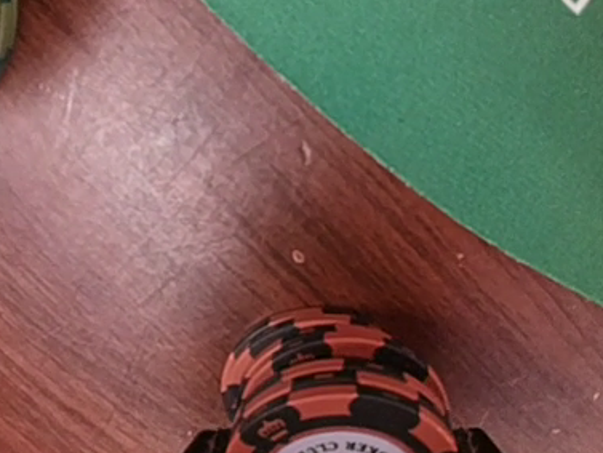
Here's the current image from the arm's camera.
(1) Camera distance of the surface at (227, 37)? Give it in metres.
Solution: 0.089
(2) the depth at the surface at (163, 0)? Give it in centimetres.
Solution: 8.8
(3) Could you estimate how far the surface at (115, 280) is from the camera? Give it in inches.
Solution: 4.2
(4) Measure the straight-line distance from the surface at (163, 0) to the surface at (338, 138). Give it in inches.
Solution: 1.6
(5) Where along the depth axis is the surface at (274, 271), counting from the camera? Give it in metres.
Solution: 0.103
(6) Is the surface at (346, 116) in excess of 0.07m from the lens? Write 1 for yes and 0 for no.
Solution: 1
